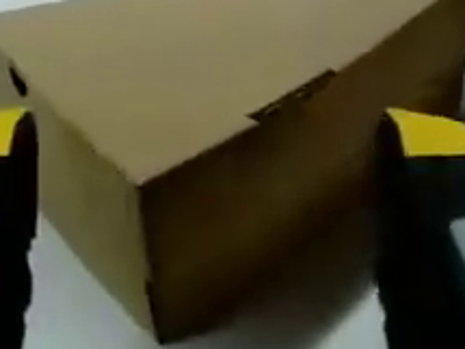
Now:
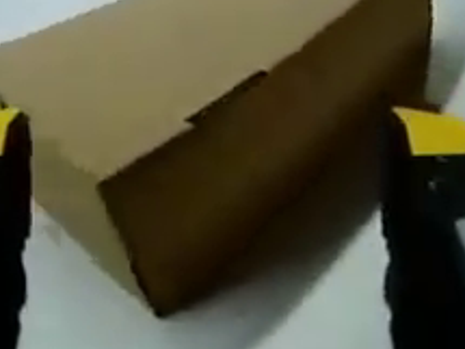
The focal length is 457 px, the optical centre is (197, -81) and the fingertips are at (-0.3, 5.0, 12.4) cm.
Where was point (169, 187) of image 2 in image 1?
[195, 195]
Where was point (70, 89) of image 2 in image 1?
[87, 75]
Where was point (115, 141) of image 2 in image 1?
[145, 142]
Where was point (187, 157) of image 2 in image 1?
[216, 166]
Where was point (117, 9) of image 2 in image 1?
out of view
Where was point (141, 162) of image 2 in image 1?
[174, 172]
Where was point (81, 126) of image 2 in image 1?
[102, 118]
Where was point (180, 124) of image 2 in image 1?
[237, 123]
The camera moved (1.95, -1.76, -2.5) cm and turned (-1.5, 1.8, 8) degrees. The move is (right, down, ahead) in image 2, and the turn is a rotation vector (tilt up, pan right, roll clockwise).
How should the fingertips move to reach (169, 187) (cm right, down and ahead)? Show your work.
Match in image 1: (195, 195)
Lens distortion: too large to triangulate
Estimated depth ~ 14.0 cm
Right of the camera ~ -1.0 cm
Down from the camera ~ 9.4 cm
From the fingertips = (right, down, depth) - fingertips = (-1.0, 9.4, 14.0) - (-0.3, 5.0, 12.4) = (-0.7, 4.4, 1.6) cm
If I closed now, would that point be between the fingertips? no
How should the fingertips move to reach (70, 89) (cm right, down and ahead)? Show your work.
Match in image 1: (87, 75)
Lens distortion: too large to triangulate
Estimated depth ~ 18.4 cm
Right of the camera ~ -5.6 cm
Down from the camera ~ 7.4 cm
From the fingertips = (right, down, depth) - fingertips = (-5.6, 7.4, 18.4) - (-0.3, 5.0, 12.4) = (-5.3, 2.4, 6.0) cm
If I closed now, would that point be between the fingertips? no
